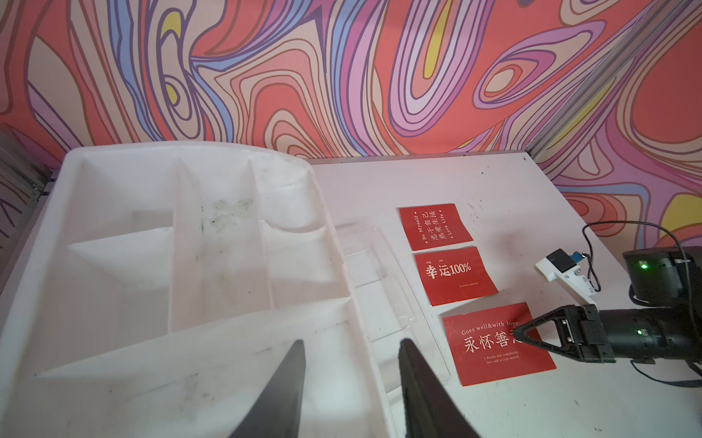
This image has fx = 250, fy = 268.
Question: Give me the fingertip distance to the card at (454, 276). [centimetres] A rough figure will do. Format: JSON
Answer: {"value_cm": 43}

Question: How should I move — left/right, up/down — so the gripper aims at the red postcard at (491, 358)? [centimetres] A rough figure will do. Format: JSON Positive means right and down.
Answer: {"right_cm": 23, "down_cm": 29}

Question: Along the approach axis only, how far from the fingertips to the red postcard at (491, 358)? [centimetres] A rough figure will do. Format: JSON
Answer: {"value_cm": 20}

